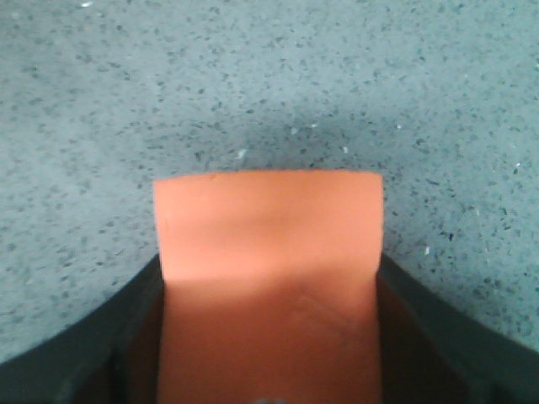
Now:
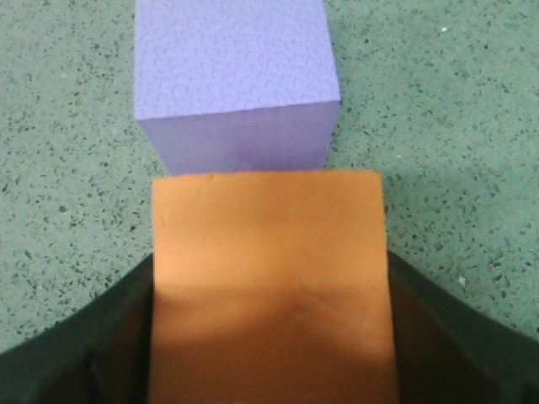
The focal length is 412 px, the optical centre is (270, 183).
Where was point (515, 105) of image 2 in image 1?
[136, 95]
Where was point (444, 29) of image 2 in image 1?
[84, 5]
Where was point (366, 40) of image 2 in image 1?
out of view
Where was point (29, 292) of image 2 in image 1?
out of view
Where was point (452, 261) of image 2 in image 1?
[20, 263]
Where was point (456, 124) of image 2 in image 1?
[66, 114]
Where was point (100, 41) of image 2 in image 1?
out of view
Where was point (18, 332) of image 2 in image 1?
out of view
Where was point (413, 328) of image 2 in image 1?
on the gripper
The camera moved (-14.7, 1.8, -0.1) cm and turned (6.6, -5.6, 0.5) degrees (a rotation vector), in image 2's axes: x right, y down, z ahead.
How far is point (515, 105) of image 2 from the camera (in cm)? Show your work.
Same point in image 1: (136, 95)
Lens distortion: small
With the camera's turn undone = (136, 95) rotated by (-6.6, 5.6, -0.5) degrees = (181, 146)
Shift in x = 181 − 515 = -334 px
Pixels from centre = 181 − 270 = -89 px
Depth = (focal length × move right − pixels from centre × move ahead) ÷ shift = (412 × (-14.7) − (-89) × (-0.1)) ÷ (-334) = (-6056.4 − 8.9) ÷ (-334) = -6065.3 ÷ (-334) = 18.2 cm
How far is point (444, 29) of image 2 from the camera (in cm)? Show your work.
Same point in image 1: (84, 5)
Lens distortion: small
With the camera's turn undone = (84, 5) rotated by (-6.6, 5.6, -0.5) degrees = (136, 66)
Shift in x = 136 − 444 = -308 px
Pixels from centre = 136 − 270 = -134 px
Depth = (focal length × move right − pixels from centre × move ahead) ÷ shift = (412 × (-14.7) − (-134) × (-0.1)) ÷ (-308) = (-6056.4 − 13.4) ÷ (-308) = -6069.8 ÷ (-308) = 19.7 cm
